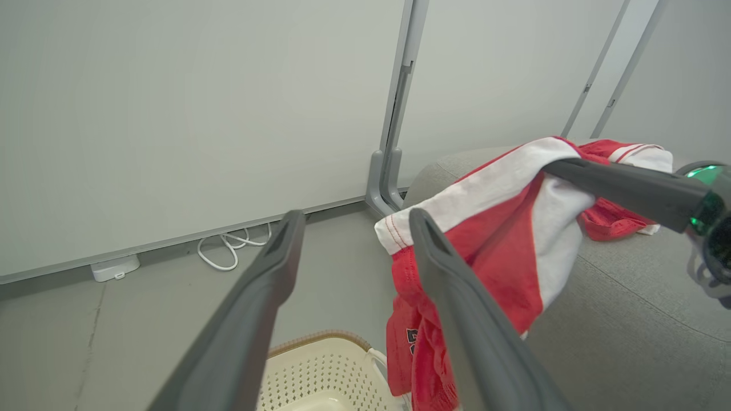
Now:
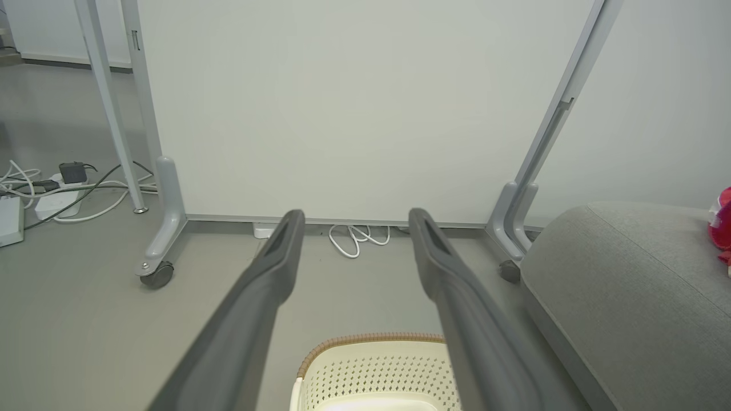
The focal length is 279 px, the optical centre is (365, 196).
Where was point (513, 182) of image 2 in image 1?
[378, 151]
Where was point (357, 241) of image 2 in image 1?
[234, 248]
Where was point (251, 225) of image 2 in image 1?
[88, 268]
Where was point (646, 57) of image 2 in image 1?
[466, 15]
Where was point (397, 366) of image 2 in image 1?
[286, 377]
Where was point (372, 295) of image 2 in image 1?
hidden
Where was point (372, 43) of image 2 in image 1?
[174, 17]
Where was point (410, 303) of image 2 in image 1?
[301, 298]
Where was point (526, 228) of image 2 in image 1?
[400, 190]
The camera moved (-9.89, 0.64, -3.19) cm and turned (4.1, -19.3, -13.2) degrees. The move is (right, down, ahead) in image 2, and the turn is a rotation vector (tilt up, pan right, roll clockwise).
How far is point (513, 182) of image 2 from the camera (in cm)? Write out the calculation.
Match in image 1: (378, 151)
Lens distortion: small
With the camera's turn undone = (378, 151) rotated by (-4.1, 19.3, 13.2) degrees = (485, 184)
Parallax in x = 485 − 513 = -28 px
Pixels from centre = 485 − 365 = 120 px
Depth = (focal length × move right − pixels from centre × move ahead) / parallax = (279 × (-9.89) − 120 × (-3.19)) / (-28) = (-2759.31 − (-382.8)) / (-28) = -2376.51 / (-28) = 84.9 cm
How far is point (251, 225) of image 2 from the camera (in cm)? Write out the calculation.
Match in image 1: (88, 268)
Lens distortion: too large to triangulate
Depth ≈ 87.3 cm
